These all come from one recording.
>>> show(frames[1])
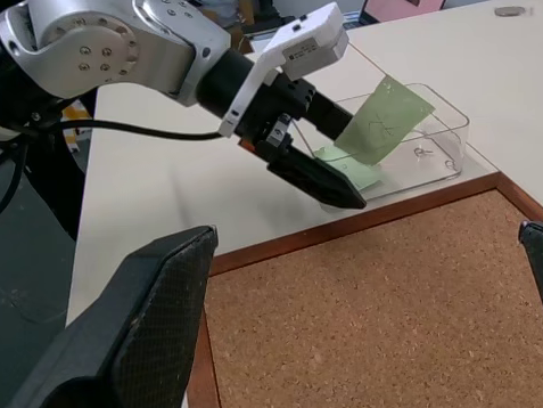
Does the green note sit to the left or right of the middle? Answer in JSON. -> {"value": "right"}
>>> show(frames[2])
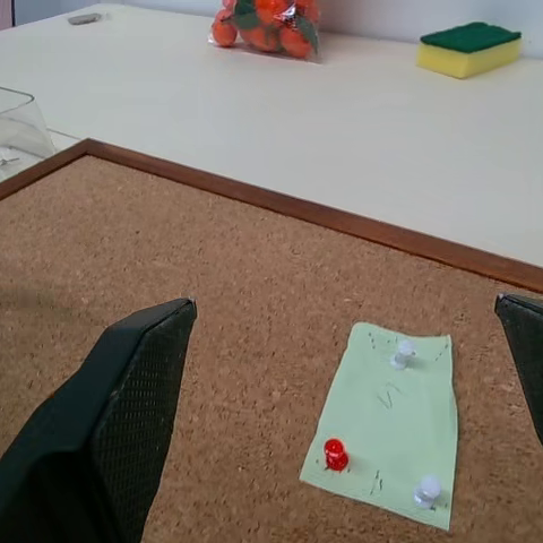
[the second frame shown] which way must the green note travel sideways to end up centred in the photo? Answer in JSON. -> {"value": "left"}
